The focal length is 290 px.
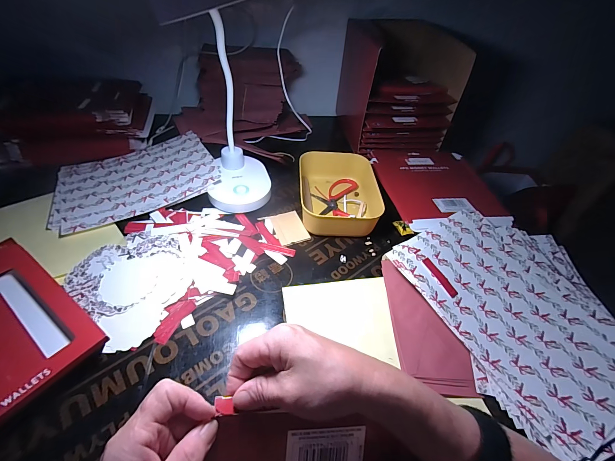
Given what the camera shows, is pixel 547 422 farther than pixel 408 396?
Yes

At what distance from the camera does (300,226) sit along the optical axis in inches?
20.16

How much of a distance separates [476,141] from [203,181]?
37.88 inches

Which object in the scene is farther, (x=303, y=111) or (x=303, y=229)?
(x=303, y=111)

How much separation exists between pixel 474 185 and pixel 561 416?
41.4 centimetres

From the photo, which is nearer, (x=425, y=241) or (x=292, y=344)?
(x=292, y=344)

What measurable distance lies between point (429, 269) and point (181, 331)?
33.7cm

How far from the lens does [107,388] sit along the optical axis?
0.319 m

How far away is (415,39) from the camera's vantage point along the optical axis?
2.371 feet

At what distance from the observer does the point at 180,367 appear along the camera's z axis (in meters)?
0.341

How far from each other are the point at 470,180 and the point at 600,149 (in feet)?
2.148

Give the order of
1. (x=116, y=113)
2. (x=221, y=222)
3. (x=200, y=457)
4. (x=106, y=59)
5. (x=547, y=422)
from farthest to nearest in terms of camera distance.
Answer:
1. (x=106, y=59)
2. (x=116, y=113)
3. (x=221, y=222)
4. (x=547, y=422)
5. (x=200, y=457)

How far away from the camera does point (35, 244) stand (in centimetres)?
44.2

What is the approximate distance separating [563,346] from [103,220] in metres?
0.674

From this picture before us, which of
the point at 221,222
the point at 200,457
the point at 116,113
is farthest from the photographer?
the point at 116,113

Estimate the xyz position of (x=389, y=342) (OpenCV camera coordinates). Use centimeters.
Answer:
(10.7, 14.7, 38.5)

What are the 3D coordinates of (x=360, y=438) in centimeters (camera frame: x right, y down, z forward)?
(4.7, 18.2, 25.7)

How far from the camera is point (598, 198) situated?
0.910m

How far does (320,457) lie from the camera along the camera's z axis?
9.89 inches

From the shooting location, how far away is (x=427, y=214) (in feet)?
1.707

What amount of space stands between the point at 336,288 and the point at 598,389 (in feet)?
1.016

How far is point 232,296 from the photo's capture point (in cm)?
41.0

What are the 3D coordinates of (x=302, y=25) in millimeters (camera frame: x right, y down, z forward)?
(-12, -482, 691)
